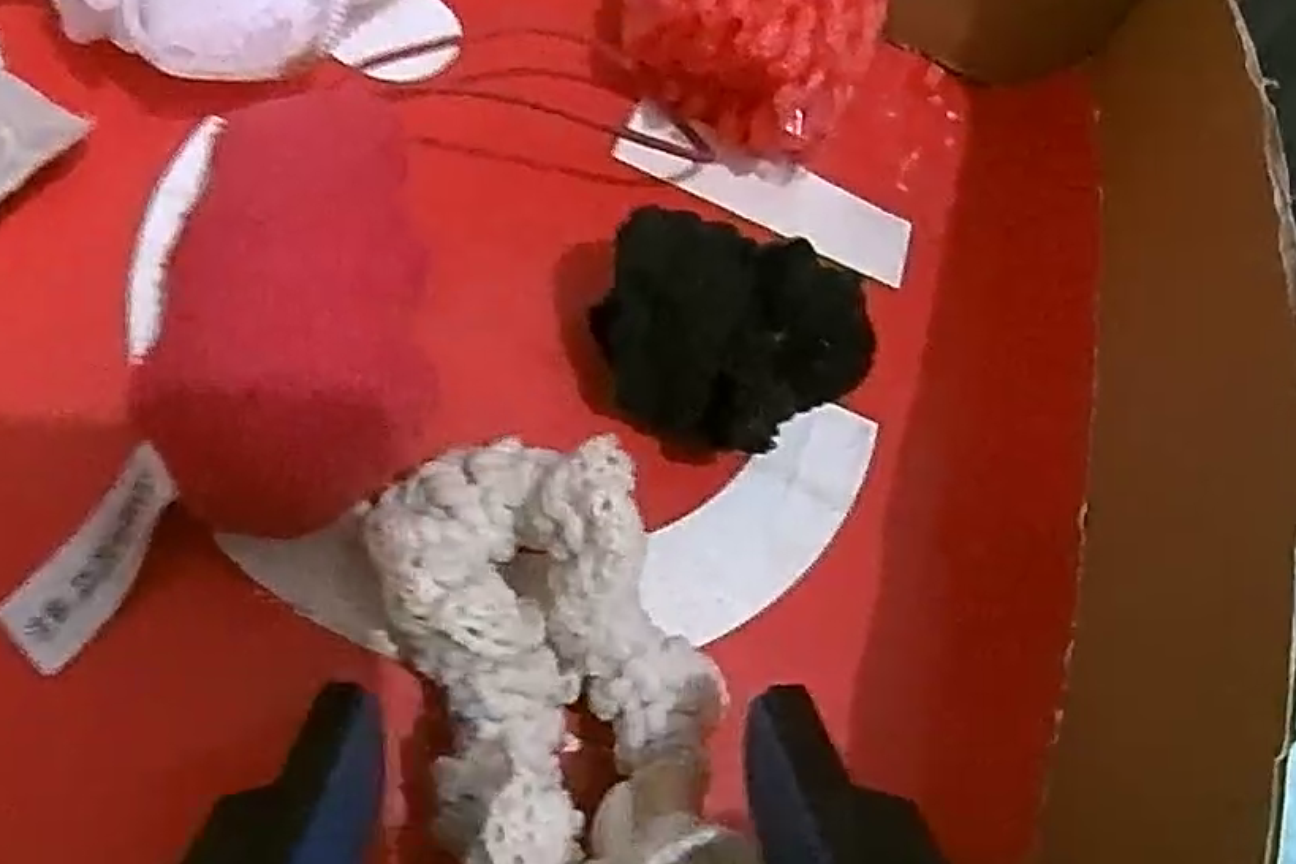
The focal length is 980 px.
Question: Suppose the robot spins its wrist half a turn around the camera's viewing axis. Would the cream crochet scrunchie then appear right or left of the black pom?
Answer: right

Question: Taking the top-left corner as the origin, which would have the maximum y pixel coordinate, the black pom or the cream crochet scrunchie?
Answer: the cream crochet scrunchie

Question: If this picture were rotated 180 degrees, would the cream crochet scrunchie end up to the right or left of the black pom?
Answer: right

